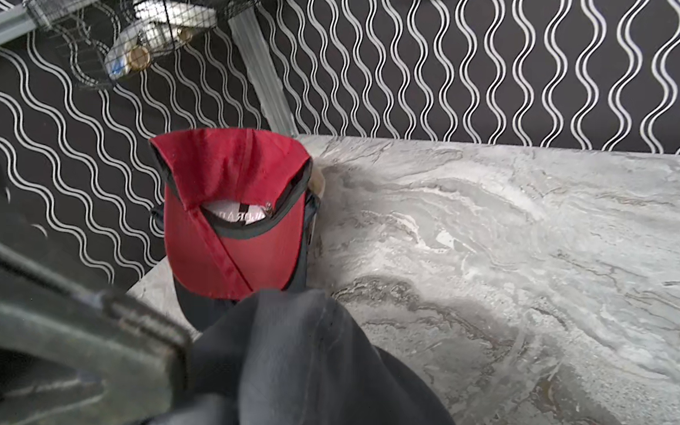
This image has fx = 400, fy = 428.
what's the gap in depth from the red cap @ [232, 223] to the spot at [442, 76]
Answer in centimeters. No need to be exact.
16 centimeters

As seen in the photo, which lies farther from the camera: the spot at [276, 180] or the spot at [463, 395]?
the spot at [276, 180]

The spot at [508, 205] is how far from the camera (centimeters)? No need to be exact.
55 centimeters

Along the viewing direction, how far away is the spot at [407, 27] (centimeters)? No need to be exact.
67 centimeters

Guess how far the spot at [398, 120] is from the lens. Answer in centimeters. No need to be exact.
78 centimeters

